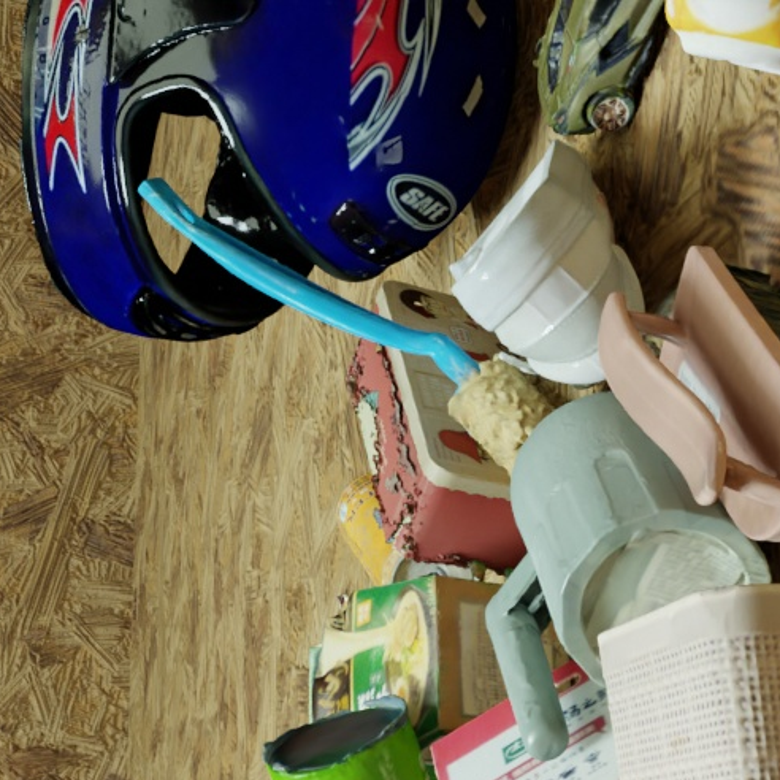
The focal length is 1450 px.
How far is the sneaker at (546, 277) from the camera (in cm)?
67.7
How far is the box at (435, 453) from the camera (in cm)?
78.6
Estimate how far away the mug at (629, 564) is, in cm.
56.3
